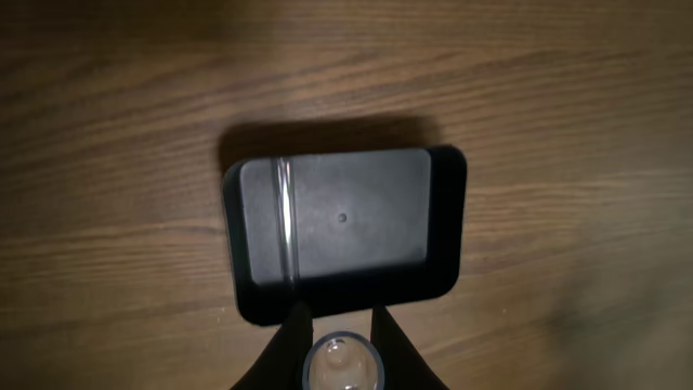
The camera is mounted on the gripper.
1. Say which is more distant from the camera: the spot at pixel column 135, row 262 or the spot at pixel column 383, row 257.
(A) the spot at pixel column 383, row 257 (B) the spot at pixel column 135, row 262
A
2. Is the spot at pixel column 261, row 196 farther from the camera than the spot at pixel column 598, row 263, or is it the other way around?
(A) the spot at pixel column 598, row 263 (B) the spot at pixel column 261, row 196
A
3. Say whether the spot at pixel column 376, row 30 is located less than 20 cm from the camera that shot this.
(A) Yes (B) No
B
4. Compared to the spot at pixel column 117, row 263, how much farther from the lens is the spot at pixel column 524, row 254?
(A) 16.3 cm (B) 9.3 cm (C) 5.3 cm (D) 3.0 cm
B
